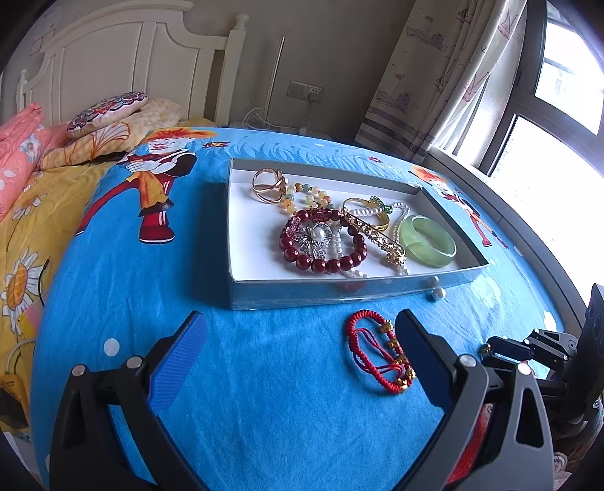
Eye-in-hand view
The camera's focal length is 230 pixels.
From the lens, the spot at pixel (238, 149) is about 34 cm away.
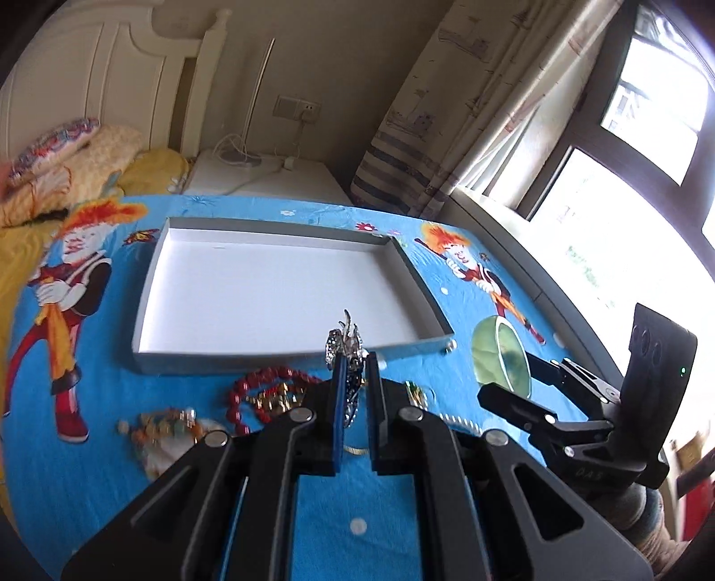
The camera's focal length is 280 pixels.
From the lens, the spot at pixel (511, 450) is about 5 cm away.
